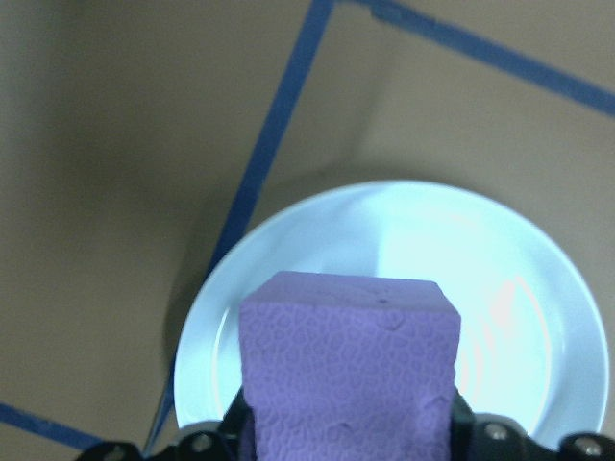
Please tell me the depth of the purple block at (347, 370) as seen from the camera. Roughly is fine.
About 5 inches
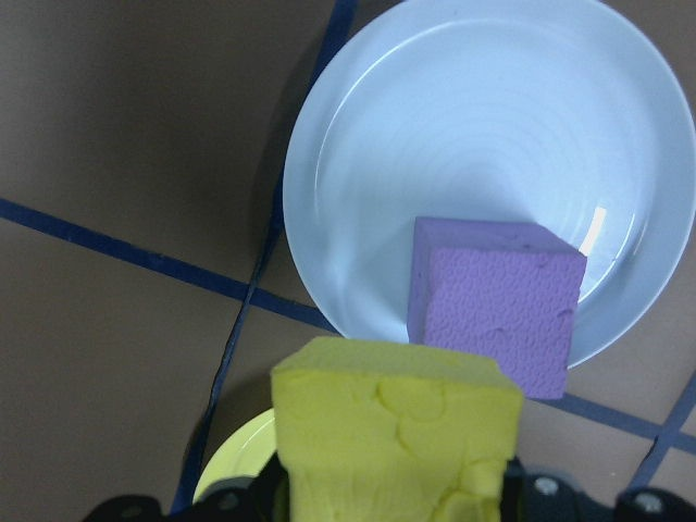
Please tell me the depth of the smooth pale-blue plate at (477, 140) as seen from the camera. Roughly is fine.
About 9 inches
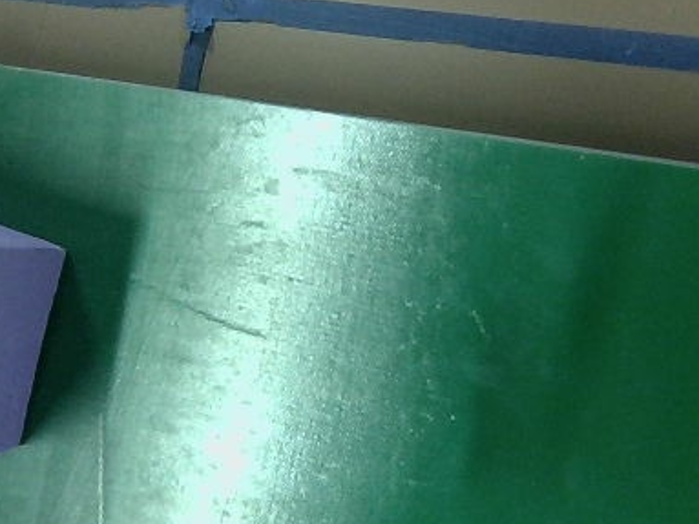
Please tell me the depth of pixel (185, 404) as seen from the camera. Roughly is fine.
About 9 inches
